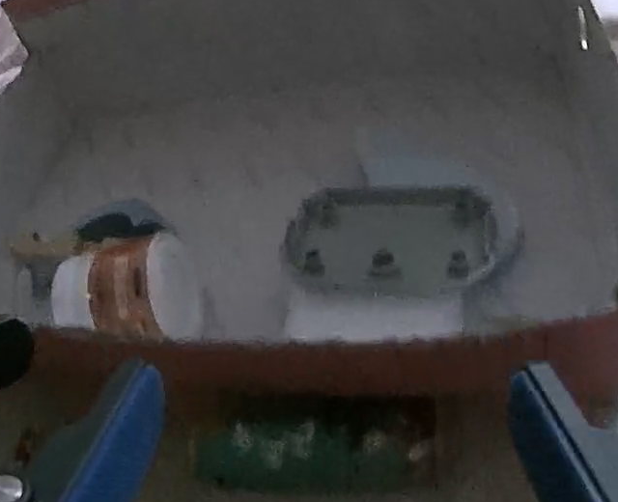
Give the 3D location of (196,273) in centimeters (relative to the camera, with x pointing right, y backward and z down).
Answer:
(-4.3, -22.5, 0.9)

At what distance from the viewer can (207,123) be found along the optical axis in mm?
289

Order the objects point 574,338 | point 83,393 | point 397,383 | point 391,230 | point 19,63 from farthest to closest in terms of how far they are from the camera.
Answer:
point 19,63 → point 83,393 → point 391,230 → point 397,383 → point 574,338

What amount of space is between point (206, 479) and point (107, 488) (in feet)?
0.328

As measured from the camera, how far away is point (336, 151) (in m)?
0.251

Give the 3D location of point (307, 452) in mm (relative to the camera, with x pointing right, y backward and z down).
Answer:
(-1, -167, 59)

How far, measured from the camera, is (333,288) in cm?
18.2

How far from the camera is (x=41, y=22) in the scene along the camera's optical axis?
272 millimetres

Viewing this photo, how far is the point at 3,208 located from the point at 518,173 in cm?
24.5

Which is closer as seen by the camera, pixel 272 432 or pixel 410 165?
pixel 272 432

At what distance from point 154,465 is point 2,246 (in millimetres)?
153

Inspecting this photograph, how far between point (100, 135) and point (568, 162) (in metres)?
0.241

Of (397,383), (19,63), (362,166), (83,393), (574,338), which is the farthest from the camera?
(19,63)

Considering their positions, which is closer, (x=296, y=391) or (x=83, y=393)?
(x=296, y=391)

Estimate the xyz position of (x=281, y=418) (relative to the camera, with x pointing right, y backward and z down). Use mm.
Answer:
(-9, -176, 51)

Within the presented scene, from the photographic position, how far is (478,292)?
189 mm

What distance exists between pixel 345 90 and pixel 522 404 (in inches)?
8.03

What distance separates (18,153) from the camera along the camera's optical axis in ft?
0.938

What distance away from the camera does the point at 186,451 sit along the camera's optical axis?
0.188 m

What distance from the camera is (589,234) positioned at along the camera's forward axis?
0.626ft

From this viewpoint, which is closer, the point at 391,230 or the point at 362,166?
the point at 391,230

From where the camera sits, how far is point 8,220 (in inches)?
10.96

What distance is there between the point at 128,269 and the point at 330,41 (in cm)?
14.5
